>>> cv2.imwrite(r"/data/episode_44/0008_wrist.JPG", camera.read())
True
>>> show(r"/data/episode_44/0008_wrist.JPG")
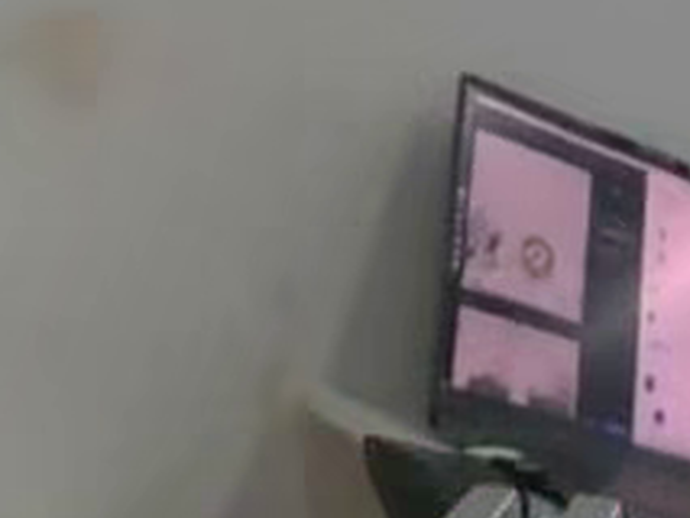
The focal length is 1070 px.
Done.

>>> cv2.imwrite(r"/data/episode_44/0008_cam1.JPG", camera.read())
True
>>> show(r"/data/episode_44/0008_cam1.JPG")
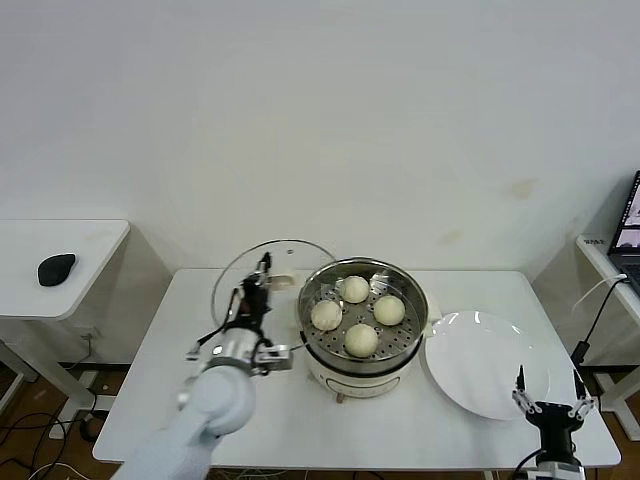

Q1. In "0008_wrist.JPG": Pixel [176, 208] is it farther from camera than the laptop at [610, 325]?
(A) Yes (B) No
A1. B

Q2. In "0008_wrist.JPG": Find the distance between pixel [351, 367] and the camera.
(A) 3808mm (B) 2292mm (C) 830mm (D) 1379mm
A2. C

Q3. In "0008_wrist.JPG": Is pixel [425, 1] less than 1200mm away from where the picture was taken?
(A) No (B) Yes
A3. B

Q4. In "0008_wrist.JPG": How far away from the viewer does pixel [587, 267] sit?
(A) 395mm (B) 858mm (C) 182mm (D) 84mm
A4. B

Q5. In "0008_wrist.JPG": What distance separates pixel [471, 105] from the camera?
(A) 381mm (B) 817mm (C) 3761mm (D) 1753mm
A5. B

